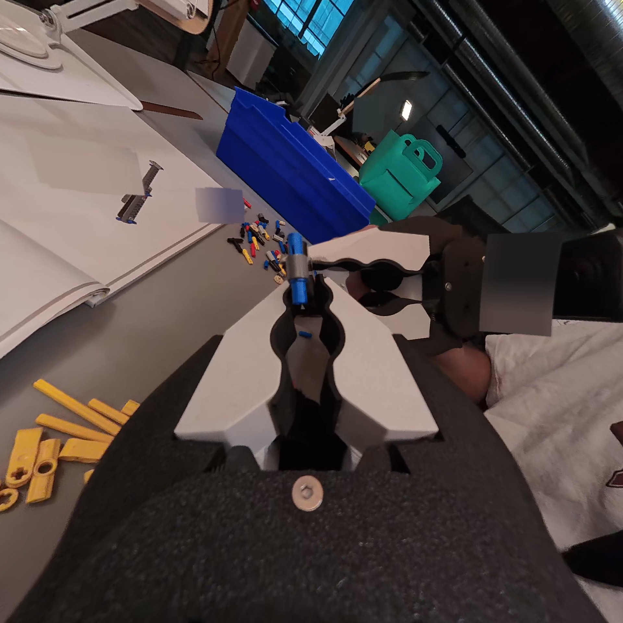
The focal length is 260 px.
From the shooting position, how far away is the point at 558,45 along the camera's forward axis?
3.14 m

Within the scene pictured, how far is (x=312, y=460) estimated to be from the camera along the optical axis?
0.21 meters

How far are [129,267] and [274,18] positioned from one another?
22.870ft

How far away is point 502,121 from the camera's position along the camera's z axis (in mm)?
4803

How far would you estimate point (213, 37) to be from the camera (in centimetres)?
362.0

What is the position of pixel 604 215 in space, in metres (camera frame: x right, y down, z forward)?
(5.003, -1.645, 4.470)

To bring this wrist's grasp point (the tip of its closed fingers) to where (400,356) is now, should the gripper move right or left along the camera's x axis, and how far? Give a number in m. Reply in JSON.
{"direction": "right", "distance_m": 0.029}

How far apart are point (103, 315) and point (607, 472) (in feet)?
1.33

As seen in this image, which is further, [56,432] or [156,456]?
[56,432]

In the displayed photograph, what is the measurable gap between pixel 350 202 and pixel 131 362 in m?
0.37

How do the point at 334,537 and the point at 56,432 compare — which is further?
the point at 56,432

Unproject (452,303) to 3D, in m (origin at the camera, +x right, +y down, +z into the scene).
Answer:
(0.098, -0.005, 0.182)

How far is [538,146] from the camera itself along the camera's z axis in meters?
4.38

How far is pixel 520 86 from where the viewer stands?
3.85m

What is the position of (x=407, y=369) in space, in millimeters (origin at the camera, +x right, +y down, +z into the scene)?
(30, 18, 82)

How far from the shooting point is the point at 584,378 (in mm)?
274

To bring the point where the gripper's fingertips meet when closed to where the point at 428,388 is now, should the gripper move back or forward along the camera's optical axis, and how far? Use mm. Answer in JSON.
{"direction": "back", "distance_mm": 77}

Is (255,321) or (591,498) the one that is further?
(591,498)

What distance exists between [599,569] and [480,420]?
238 mm

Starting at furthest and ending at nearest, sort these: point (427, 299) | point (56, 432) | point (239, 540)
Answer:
point (427, 299) → point (56, 432) → point (239, 540)

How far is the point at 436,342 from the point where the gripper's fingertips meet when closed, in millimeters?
99

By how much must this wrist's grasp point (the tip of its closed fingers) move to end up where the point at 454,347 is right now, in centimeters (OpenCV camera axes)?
(10.3, 4.0, 3.6)

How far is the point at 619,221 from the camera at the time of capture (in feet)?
13.66

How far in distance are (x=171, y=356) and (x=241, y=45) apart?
5.58 m

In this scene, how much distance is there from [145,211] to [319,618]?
30.6 cm

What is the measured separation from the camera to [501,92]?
4.16m

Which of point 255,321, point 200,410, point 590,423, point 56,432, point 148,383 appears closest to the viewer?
point 200,410
